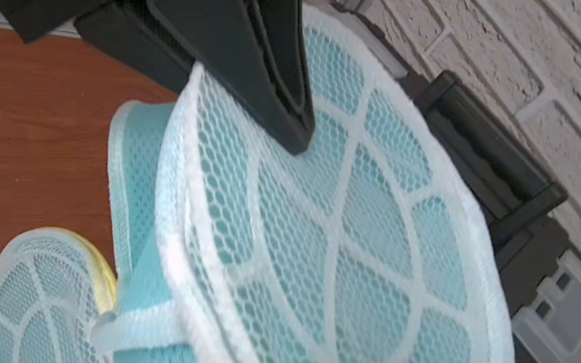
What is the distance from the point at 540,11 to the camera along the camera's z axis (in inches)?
21.76

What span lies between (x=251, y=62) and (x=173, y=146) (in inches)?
1.22

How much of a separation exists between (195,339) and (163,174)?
0.136 feet

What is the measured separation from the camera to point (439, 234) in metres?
0.186

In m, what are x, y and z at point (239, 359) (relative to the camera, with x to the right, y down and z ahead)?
(-0.012, 0.037, 0.100)

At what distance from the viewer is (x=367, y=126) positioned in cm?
18.4

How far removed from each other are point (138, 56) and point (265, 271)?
72mm

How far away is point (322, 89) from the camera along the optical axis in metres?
0.174

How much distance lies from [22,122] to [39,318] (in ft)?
0.916

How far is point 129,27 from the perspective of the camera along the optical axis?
0.126 meters

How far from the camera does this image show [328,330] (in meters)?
0.127

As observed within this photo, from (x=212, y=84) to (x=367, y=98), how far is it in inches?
3.07

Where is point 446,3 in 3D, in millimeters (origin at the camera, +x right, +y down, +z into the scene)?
(199, -219, 645)

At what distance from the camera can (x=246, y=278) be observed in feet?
0.362

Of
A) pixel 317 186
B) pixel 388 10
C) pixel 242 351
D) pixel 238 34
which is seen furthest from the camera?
pixel 388 10

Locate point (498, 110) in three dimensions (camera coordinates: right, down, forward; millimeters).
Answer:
(241, -78, 589)

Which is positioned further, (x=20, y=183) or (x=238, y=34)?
(x=20, y=183)

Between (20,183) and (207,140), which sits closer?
(207,140)

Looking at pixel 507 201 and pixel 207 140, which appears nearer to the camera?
pixel 207 140

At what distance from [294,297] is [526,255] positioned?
0.301 metres

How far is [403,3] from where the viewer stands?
2.311 feet

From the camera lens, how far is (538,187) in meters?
0.351

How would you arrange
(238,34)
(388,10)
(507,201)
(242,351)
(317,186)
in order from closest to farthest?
(242,351), (238,34), (317,186), (507,201), (388,10)
